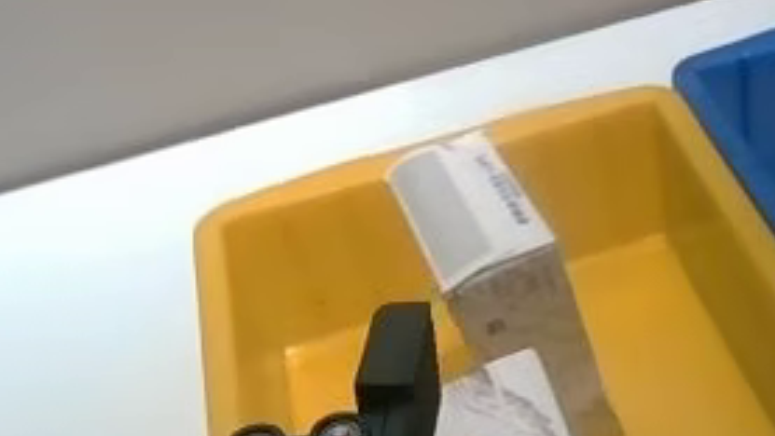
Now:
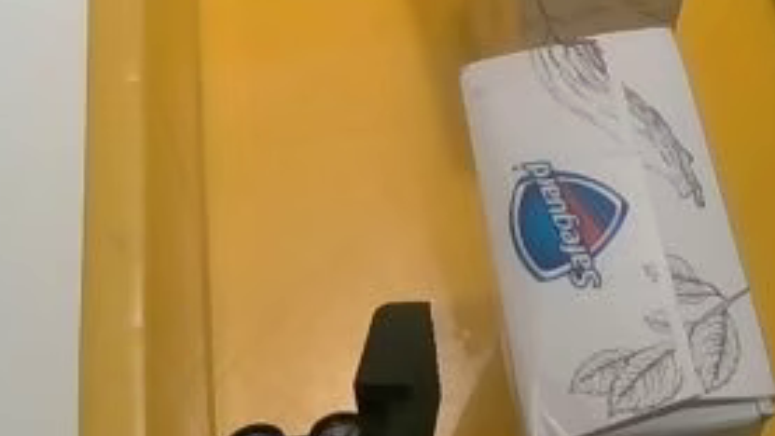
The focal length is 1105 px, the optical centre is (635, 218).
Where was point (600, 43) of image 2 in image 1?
[488, 368]
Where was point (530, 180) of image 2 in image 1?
out of view
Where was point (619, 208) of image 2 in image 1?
out of view
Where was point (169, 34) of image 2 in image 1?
out of view
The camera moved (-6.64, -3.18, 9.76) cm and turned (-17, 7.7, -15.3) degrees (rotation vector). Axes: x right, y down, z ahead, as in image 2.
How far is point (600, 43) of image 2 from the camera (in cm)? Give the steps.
Same point in image 1: (488, 368)
Lens distortion: small
Without the rotation = (488, 368) rotated by (17, -7.7, 15.3) degrees = (340, -26)
Shift in x = 340 − 600 = -260 px
Pixels from centre = 340 − 635 = -295 px
Depth = (focal length × move right − pixels from centre × move ahead) ÷ shift = (1105 × (-6.64) − (-295) × 9.76) ÷ (-260) = (-7337.2 − (-2879.2)) ÷ (-260) = -4458 ÷ (-260) = 17.1 cm
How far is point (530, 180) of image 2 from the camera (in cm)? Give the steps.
Same point in image 1: out of view, so can't triangulate
Depth ≈ 16.3 cm
